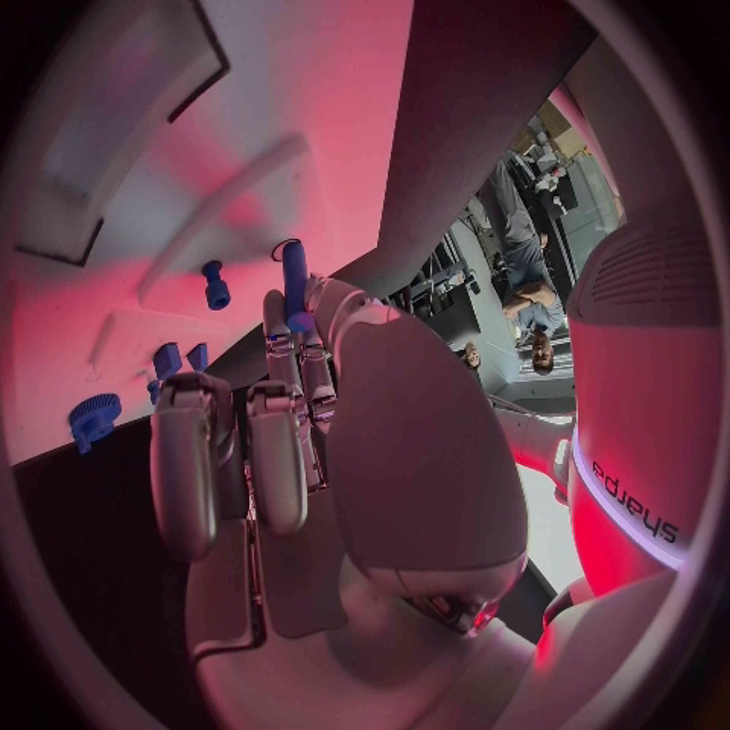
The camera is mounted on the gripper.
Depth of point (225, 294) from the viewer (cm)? 9.4 cm.
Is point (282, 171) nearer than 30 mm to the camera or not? No.
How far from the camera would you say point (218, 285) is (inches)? 3.6 in.
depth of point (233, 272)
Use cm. 11.2 cm.
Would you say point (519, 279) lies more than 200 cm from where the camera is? No.
